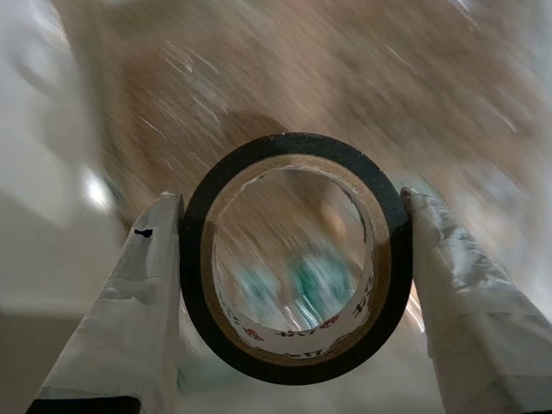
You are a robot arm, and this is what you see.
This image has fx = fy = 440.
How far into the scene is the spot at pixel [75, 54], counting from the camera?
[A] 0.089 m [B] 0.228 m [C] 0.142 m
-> B
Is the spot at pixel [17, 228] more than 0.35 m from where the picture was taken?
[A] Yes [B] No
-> B
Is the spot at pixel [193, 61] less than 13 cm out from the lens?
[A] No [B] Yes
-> A
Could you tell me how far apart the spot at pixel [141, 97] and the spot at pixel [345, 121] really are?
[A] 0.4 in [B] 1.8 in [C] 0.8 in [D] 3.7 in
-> D
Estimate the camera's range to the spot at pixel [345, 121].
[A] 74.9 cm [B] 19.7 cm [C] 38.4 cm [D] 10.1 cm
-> B
